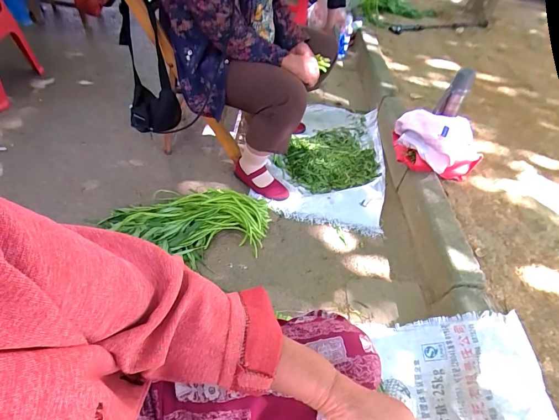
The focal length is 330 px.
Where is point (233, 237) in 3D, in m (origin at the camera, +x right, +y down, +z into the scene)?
(-0.136, 0.080, 0.969)

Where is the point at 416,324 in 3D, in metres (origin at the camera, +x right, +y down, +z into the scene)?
(0.350, 0.293, 0.842)

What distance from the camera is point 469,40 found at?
6.536ft

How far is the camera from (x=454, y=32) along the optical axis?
202.5 cm

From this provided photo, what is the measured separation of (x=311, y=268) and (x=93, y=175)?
29.88 inches

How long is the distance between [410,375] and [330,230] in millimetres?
449

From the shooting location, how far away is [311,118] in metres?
1.35

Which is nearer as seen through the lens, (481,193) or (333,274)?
(333,274)

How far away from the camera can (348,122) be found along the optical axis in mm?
1411

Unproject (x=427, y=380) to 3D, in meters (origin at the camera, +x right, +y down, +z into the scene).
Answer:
(0.348, 0.401, 0.776)

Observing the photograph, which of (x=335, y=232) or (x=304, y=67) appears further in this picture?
(x=335, y=232)

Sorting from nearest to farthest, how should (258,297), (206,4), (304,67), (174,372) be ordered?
(174,372)
(258,297)
(206,4)
(304,67)

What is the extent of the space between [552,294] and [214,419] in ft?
3.27

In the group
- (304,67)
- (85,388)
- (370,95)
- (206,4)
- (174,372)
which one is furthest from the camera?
(370,95)

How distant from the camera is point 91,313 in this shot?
24.8cm

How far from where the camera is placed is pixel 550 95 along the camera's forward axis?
167.3cm

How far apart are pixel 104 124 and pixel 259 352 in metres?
1.17

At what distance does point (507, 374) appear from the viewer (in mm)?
701

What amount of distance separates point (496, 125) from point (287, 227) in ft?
3.50

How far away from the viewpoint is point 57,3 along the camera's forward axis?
1520 mm

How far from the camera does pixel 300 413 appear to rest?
36.4 cm

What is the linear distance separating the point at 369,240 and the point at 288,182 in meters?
0.33

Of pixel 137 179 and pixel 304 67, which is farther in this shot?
pixel 137 179
